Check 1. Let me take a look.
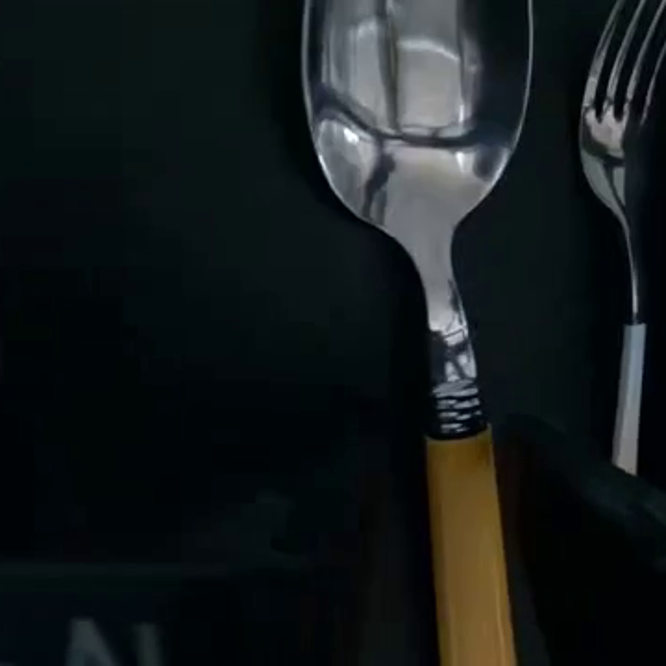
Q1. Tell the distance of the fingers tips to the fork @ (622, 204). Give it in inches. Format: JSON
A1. {"result_in": 2.5}

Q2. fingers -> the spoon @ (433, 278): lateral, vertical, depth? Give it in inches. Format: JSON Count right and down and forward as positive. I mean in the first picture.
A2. {"right_in": -0.1, "down_in": -1.1, "forward_in": 0.3}

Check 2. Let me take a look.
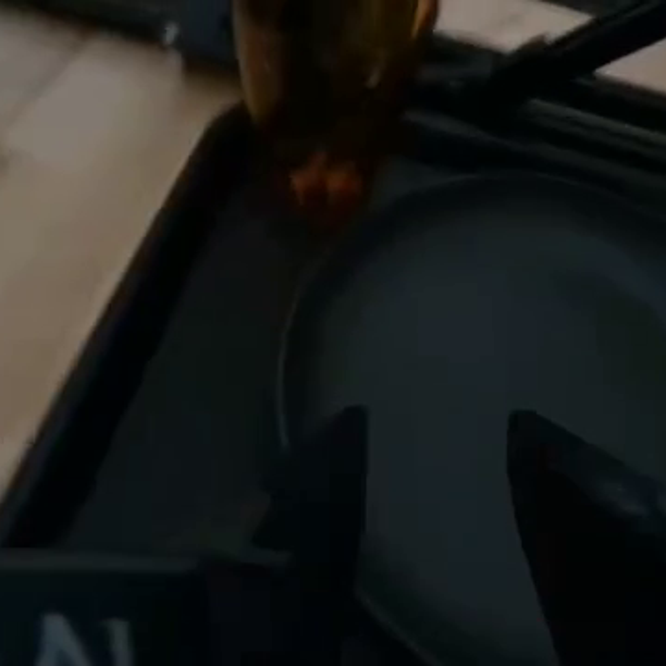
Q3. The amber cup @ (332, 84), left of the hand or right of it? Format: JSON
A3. {"result": "left"}

